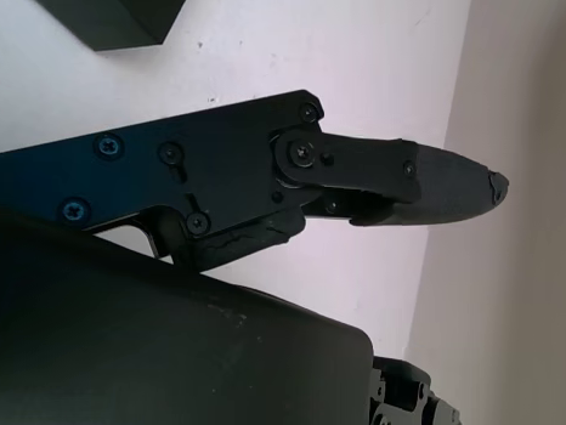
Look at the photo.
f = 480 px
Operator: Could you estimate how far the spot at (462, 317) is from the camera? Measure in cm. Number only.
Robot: 64
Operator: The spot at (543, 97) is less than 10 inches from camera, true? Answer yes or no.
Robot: No
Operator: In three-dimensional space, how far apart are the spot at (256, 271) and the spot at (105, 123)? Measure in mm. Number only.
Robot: 151
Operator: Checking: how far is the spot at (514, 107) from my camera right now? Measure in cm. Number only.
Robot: 71
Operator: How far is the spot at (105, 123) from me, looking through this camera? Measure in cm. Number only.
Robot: 23
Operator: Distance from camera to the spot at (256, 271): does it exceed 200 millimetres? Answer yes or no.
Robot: Yes
